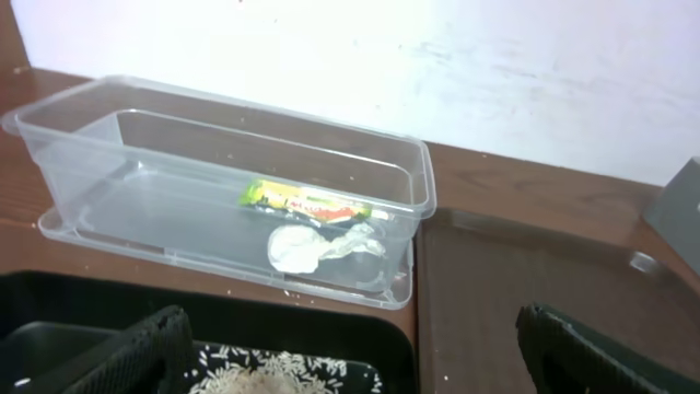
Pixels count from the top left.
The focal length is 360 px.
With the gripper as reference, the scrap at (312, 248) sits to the left.
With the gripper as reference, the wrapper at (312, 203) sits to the left.
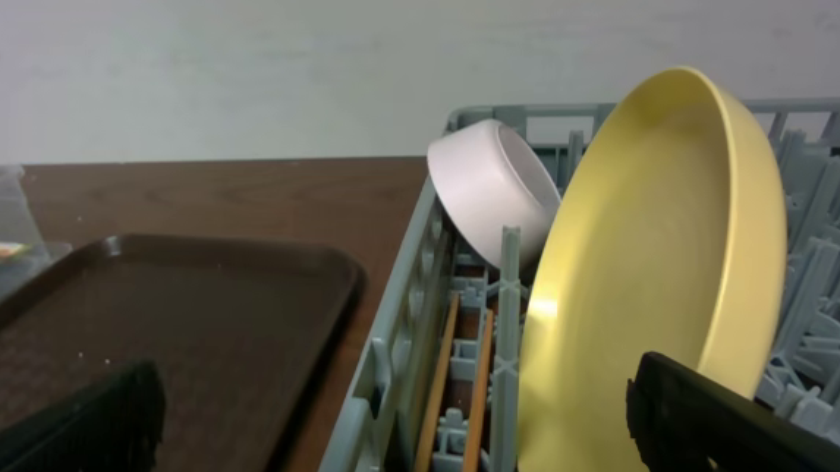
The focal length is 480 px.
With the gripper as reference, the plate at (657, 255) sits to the right.
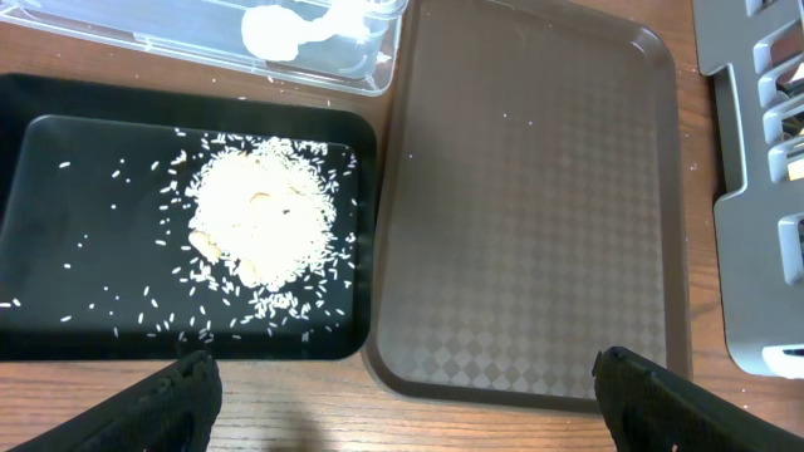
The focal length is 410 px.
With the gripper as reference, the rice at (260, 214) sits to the left.
